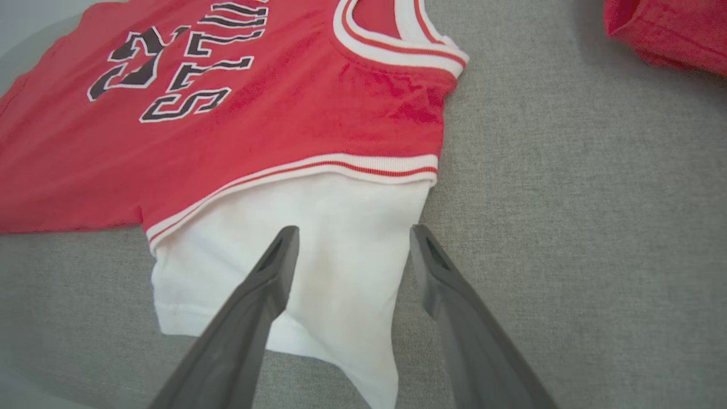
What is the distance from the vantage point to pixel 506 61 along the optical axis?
0.523 feet

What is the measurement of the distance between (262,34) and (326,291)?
0.637 feet

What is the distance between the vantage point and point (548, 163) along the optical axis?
5.27 inches

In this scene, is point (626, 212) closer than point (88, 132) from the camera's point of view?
Yes

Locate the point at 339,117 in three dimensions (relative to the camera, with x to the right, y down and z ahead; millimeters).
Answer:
(-13, -48, 158)

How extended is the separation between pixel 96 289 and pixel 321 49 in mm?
202

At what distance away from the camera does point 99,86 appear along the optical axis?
224mm

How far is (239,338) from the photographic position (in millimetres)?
64

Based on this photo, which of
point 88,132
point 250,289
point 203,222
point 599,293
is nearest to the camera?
point 250,289

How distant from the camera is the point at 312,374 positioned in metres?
0.129

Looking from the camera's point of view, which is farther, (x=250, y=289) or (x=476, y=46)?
(x=476, y=46)

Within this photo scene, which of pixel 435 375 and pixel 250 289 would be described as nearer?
pixel 250 289

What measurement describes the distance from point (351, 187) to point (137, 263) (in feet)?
0.439

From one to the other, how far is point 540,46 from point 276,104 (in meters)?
0.161

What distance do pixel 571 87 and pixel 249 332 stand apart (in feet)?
0.610

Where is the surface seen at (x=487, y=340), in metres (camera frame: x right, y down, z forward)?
(0.029, 0.032, 0.064)

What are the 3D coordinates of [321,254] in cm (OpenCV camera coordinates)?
(-1.9, 2.4, 13.2)

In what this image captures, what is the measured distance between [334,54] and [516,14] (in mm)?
120

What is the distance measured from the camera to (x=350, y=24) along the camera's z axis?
0.605ft

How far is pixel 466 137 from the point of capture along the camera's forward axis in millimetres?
145

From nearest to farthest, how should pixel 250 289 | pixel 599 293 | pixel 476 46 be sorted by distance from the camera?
1. pixel 250 289
2. pixel 599 293
3. pixel 476 46

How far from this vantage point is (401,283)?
0.421ft

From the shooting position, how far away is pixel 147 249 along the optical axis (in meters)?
0.158
